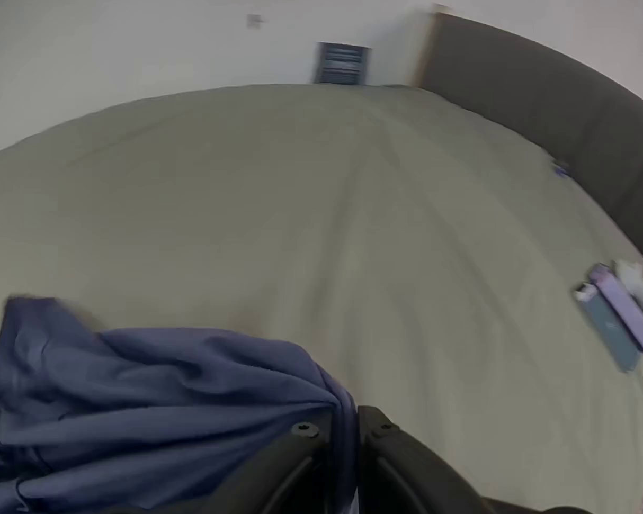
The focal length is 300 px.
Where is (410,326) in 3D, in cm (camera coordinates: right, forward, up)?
(7.8, 25.3, -6.2)

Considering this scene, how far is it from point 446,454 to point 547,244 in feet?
1.220

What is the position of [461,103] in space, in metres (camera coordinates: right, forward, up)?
(0.408, 0.771, 0.472)

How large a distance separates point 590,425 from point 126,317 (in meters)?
0.459

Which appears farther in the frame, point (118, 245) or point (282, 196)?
point (282, 196)

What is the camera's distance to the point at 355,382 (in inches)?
8.35

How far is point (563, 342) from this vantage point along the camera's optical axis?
0.261 meters

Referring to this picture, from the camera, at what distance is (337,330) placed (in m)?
0.242

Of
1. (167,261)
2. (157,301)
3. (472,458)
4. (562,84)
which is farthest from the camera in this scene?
(562,84)

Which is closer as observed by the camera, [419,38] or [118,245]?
[118,245]

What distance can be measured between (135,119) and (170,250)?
454 mm

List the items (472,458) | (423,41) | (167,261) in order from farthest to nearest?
(423,41) > (167,261) > (472,458)

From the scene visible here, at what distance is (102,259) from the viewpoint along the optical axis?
259 millimetres

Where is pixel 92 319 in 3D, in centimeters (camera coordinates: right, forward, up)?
(-20.1, 21.2, -5.0)

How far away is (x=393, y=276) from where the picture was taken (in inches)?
11.46

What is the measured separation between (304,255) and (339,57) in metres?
0.879

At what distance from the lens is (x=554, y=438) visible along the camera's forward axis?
0.185 meters

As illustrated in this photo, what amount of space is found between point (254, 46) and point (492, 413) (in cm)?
98.6

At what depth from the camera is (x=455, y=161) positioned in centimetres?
50.6

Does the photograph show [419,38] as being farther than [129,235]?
Yes

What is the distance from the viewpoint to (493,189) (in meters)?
0.457

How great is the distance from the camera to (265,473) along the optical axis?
63mm

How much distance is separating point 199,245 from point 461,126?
2.162 ft
